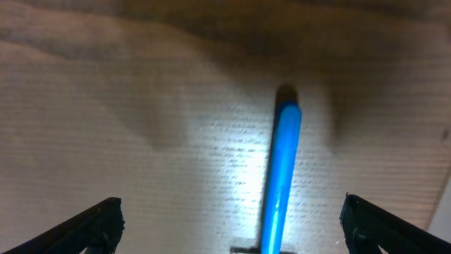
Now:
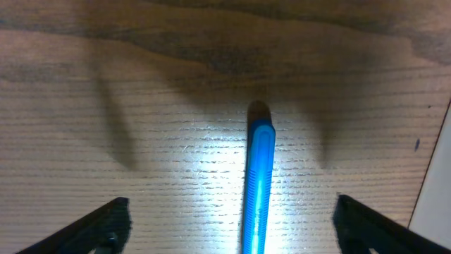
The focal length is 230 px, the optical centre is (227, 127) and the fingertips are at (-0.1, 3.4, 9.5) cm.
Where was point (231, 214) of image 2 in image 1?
[253, 192]
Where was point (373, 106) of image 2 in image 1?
[401, 93]
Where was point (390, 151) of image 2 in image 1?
[416, 139]
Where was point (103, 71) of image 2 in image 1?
[147, 51]
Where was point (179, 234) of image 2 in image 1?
[203, 208]
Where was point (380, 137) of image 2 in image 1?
[405, 124]
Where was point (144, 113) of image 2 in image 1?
[179, 91]
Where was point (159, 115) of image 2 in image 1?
[193, 93]
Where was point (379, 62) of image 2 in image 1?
[410, 49]
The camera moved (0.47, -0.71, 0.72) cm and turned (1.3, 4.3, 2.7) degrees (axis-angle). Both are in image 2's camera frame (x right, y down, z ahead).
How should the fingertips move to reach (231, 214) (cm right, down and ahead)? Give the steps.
Match in image 1: (253, 192)
Lens distortion: small
Corrected for the turn = (253, 192) rotated by (-1.3, -4.3, -2.7) degrees = (239, 196)
Disparity in y = 196 − 214 = -18 px
Pixels from centre = 196 − 127 = 69 px
Depth = (focal length × move down − pixels from centre × move ahead) / disparity = (230 × (-0.71) − 69 × 0.72) / (-18) = (-163.3 − 49.68) / (-18) = -212.98 / (-18) = 11.8 cm
Right of the camera = (x − centre x) × depth / focal length = (231 − 227) × 11.8 / 230 = 0.2 cm
Down from the camera = (y − centre y) × depth / focal length = (214 − 127) × 11.8 / 230 = 4.5 cm
Offset = (right, down, depth) − fingertips = (0.2, 4.5, 11.8) − (-0.1, 3.4, 9.5) = (0.3, 1.1, 2.3) cm
Is that point where the fingertips would close? no
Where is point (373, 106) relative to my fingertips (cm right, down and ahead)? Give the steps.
Match in image 1: (401, 93)
Lens distortion: small
Corrected for the turn = (401, 93) rotated by (-1.3, -4.3, -2.7) degrees = (373, 93)
Disparity in y = 93 − 106 = -13 px
Pixels from centre = 93 − 127 = -34 px
Depth = (focal length × move down − pixels from centre × move ahead) / disparity = (230 × (-0.71) − (-34) × 0.72) / (-13) = (-163.3 − (-24.48)) / (-13) = -138.82 / (-13) = 10.7 cm
Right of the camera = (x − centre x) × depth / focal length = (373 − 227) × 10.7 / 230 = 6.8 cm
Down from the camera = (y − centre y) × depth / focal length = (106 − 127) × 10.7 / 230 = -1.0 cm
Offset = (right, down, depth) − fingertips = (6.8, -1.0, 10.7) − (-0.1, 3.4, 9.5) = (6.9, -4.4, 1.2) cm
Is that point where the fingertips would close? no
